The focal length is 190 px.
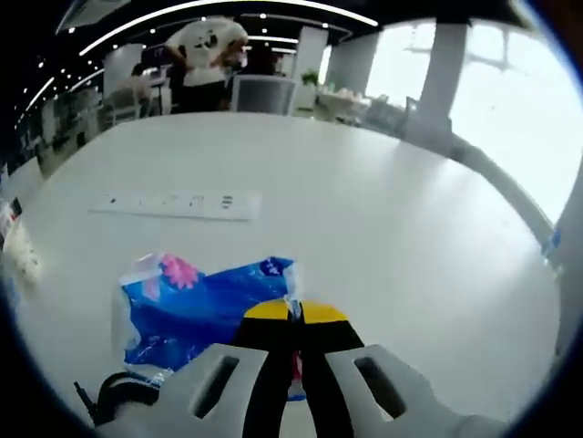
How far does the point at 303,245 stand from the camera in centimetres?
20.4

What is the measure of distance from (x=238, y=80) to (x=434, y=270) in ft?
4.08

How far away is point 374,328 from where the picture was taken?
140 mm

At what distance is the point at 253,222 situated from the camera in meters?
0.22

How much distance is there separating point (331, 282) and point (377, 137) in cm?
70.0

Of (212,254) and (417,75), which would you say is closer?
(212,254)

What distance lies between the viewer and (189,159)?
315mm

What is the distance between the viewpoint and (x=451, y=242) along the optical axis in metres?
0.25

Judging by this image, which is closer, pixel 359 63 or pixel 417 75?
pixel 417 75

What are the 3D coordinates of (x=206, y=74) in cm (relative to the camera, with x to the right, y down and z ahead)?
(-68.6, -109.1, 108.5)

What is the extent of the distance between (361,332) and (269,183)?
0.755 feet

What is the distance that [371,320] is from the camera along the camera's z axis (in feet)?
0.48

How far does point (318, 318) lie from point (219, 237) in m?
0.14

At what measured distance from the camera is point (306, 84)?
259.0cm

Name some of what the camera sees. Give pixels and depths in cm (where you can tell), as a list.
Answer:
- white power strip [177,203]: 22.1 cm
- blue tissue pack [195,301]

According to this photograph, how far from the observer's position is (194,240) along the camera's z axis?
18.4 cm

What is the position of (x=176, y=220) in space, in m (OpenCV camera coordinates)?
(-0.141, 0.006, 0.200)

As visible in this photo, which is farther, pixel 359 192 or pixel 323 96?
pixel 323 96
